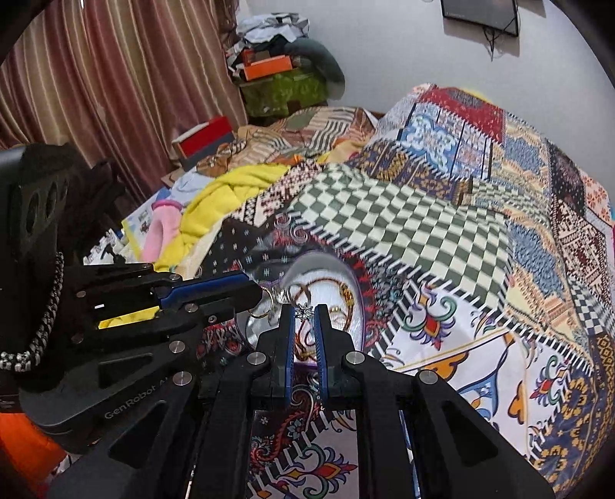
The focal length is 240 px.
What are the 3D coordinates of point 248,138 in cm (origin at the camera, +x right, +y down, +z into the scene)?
(-19.6, -44.0, 81.6)

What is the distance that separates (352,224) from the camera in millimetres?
241

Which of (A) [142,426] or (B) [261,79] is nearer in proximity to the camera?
(A) [142,426]

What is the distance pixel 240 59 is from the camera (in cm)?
116.9

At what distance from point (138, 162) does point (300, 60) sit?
121.7cm

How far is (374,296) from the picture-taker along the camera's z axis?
19.7 cm

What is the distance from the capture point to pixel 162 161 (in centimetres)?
133.0

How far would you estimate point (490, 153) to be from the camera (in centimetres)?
36.5

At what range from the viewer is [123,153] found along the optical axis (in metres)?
1.114

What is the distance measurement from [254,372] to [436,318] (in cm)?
15.0

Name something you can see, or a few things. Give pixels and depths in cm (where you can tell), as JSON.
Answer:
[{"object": "shallow white dish", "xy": [323, 256], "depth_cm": 19.7}, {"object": "striped curtain", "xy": [115, 77]}, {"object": "gold ring", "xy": [261, 309]}]

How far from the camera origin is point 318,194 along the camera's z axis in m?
0.267

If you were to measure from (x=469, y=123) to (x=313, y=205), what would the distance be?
0.486 m

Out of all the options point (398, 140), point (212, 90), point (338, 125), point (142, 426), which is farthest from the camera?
point (212, 90)

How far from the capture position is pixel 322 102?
4.718 ft

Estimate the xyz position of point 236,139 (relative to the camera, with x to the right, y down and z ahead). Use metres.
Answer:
(-0.254, -0.463, 0.857)

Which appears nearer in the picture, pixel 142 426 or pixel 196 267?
pixel 142 426

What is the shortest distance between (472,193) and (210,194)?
0.473 m
